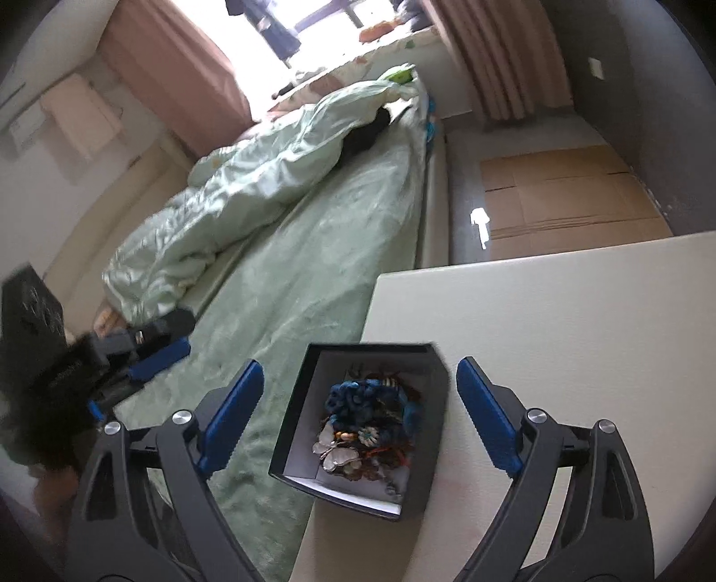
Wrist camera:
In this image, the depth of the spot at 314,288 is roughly three hundred sixty-nine millimetres.
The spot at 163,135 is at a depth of one thousand six hundred fifty-one millimetres.
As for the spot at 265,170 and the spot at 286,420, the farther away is the spot at 265,170.
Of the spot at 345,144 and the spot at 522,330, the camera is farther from the spot at 345,144.
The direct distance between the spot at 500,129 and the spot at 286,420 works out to one thousand five hundred ninety-eight millimetres.
